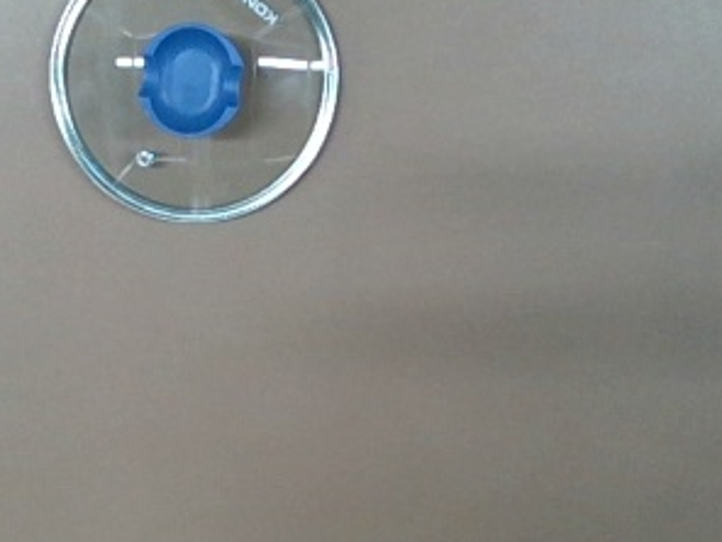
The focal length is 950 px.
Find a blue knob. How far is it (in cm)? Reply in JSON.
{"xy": [193, 69], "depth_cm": 51.4}
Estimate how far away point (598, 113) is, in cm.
57.3
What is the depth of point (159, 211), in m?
0.584
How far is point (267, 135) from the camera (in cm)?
57.4
